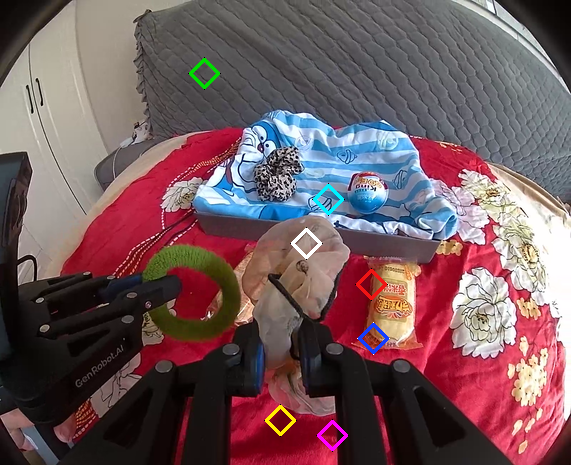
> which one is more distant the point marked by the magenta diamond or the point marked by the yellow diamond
The point marked by the yellow diamond.
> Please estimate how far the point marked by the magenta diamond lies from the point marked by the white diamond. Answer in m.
0.141m.
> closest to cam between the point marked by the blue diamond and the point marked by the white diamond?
The point marked by the white diamond.
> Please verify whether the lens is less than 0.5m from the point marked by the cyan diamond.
Yes.
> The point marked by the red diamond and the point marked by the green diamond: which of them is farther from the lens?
The point marked by the green diamond.
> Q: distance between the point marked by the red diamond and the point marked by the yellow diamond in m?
0.148m.
